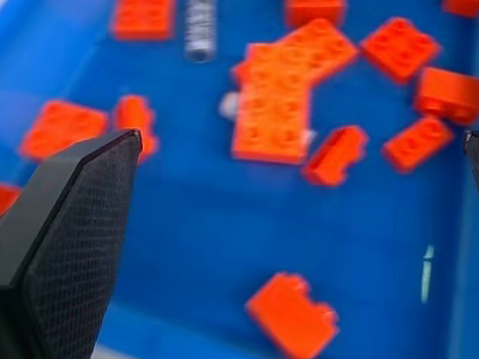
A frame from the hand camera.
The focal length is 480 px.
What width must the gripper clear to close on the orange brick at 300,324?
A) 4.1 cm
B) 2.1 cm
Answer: B
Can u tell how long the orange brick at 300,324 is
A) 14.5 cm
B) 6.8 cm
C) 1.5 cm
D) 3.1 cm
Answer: D
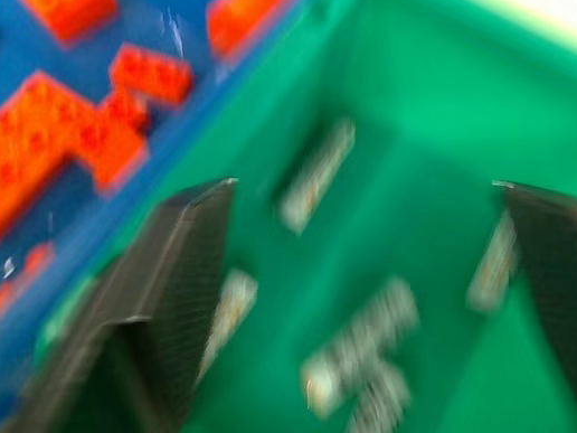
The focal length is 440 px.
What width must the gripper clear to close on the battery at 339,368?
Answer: 1.8 cm.
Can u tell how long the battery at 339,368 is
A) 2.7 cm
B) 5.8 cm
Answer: B
